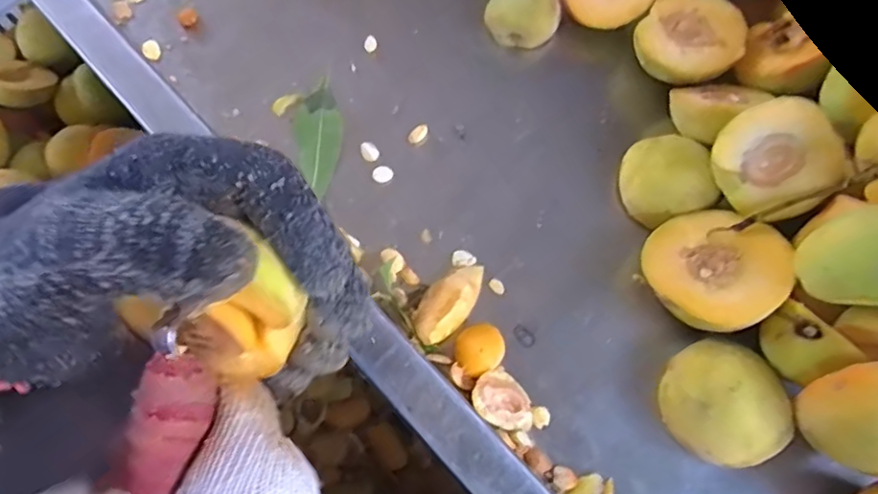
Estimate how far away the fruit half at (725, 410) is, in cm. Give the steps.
Edges: (657, 403), (791, 403)
True size ≈ 7.0 cm
Size in pixels = 791 - 657 = 134 px
Focal length ≈ 560 px
Distance from the camera = focal length · true size / size in pixels = 560 · 7.0 / 134 = 29.3 cm
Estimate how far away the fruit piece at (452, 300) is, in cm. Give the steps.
Edges: (482, 265), (421, 342)
True size ≈ 5.6 cm
Size in pixels = √((482 - 421)² + (342 - 265)²) = 98 px
Distance from the camera = focal length · true size / size in pixels = 560 · 5.6 / 98 = 32.0 cm
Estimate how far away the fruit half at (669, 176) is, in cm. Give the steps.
Edges: (619, 194), (709, 159)
True size ≈ 5.8 cm
Size in pixels = √((709 - 619)² + (194 - 159)²) = 97 px
Distance from the camera = focal length · true size / size in pixels = 560 · 5.8 / 97 = 33.5 cm
